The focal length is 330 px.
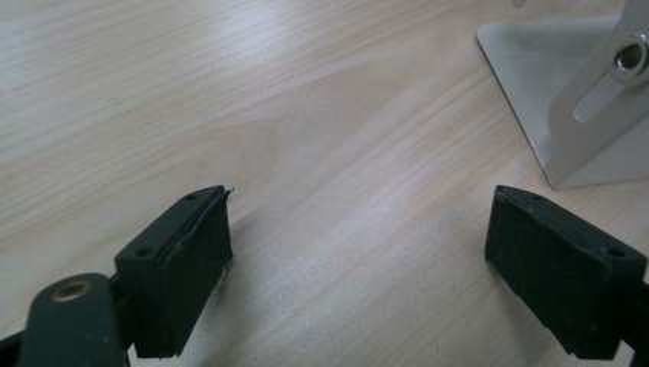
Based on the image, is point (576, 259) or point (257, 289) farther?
point (257, 289)

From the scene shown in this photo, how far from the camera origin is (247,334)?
93mm

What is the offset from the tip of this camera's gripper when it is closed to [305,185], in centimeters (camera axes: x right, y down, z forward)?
(-1.6, -0.7, 0.2)

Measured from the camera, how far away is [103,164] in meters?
0.119

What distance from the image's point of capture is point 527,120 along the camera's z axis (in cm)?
12.9

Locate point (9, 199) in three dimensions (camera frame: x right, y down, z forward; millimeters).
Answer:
(-107, 5, 112)

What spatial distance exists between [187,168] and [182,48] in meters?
0.066

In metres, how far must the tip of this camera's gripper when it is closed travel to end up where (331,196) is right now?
0.008

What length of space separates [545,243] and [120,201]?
12.4 centimetres

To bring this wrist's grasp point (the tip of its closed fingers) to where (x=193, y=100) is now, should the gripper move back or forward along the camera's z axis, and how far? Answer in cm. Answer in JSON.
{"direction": "forward", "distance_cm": 2.1}

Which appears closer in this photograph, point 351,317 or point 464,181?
point 351,317

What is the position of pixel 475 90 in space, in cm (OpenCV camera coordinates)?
(6.2, -3.9, 13.7)

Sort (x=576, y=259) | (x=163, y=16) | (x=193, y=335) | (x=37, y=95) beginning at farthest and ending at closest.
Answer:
(x=163, y=16) > (x=37, y=95) > (x=193, y=335) > (x=576, y=259)

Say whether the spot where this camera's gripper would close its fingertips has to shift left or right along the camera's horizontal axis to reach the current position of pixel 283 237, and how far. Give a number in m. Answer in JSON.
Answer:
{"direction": "left", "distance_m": 0.023}

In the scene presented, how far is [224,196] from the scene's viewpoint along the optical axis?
0.280ft

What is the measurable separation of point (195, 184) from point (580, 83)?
4.97 inches

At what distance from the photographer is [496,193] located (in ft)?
0.281

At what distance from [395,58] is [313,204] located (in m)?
0.079

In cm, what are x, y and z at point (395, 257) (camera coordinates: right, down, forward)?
(2.2, 2.3, 10.3)

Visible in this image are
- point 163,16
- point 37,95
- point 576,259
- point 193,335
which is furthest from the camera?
point 163,16

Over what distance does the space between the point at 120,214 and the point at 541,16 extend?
0.202m

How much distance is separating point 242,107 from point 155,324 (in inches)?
3.63

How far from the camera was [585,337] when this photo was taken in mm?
61

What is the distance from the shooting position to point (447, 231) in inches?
4.23

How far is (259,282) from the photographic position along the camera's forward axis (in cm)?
10.0

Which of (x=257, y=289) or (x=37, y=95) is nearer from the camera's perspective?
(x=257, y=289)

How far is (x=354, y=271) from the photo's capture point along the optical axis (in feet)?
0.332
